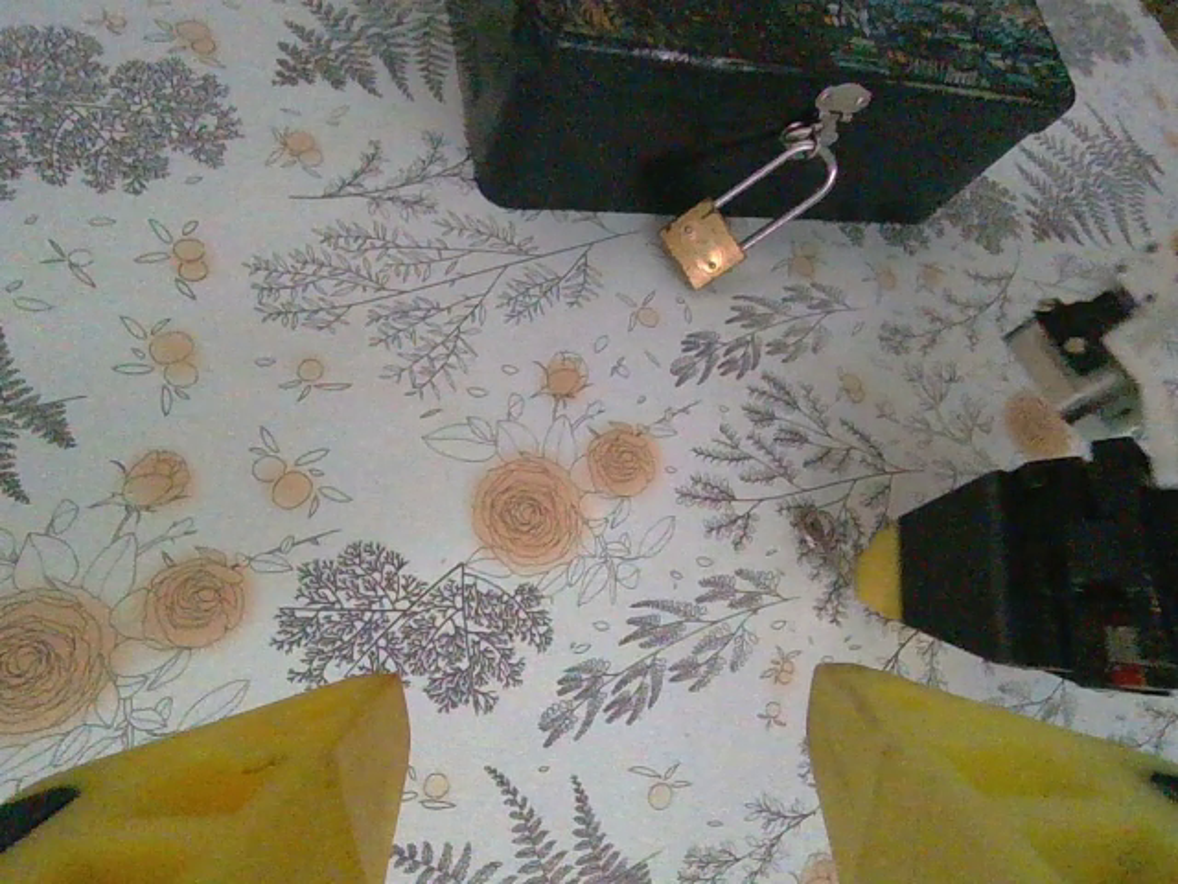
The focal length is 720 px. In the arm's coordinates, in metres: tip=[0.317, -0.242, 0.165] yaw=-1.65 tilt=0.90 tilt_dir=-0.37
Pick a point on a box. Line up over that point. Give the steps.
Box: pixel (737, 93)
Where the gripper would land: (450, 728)
Error right in the picture: about 0.075 m
Error up in the picture: about 0.205 m
Picture right, in the arm's axes = (cos(yaw), sin(yaw)) = (cos(-1.65), sin(-1.65)) = (-0.079, -0.997)
Picture up, in the arm's axes = (-sin(yaw), cos(yaw)) = (0.997, -0.079)
Move = error right * picture right + error up * picture up = 0.075 * (-0.079, -0.997) + 0.205 * (0.997, -0.079) = (0.198, -0.091) m
Target = tip + move = (0.317, -0.242) + (0.198, -0.091) = (0.515, -0.333) m
Length of the move = sqrt(0.198^2 + (-0.091)^2) = 0.218 m
Already lined up (within 0.02 m)? 0.218 >= 0.02, so no
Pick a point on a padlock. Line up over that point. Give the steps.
Padlock: pixel (702, 244)
Where the gripper would land: (450, 728)
Error right in the picture: about 0.087 m
Error up in the picture: about 0.183 m
Picture right, in the arm's axes = (cos(yaw), sin(yaw)) = (cos(-1.65), sin(-1.65)) = (-0.079, -0.997)
Picture up, in the arm's axes = (-sin(yaw), cos(yaw)) = (0.997, -0.079)
Move = error right * picture right + error up * picture up = 0.087 * (-0.079, -0.997) + 0.183 * (0.997, -0.079) = (0.176, -0.101) m
Target = tip + move = (0.317, -0.242) + (0.176, -0.101) = (0.493, -0.343) m
Length of the move = sqrt(0.176^2 + (-0.101)^2) = 0.203 m
Already lined up (within 0.02 m)? 0.203 >= 0.02, so no
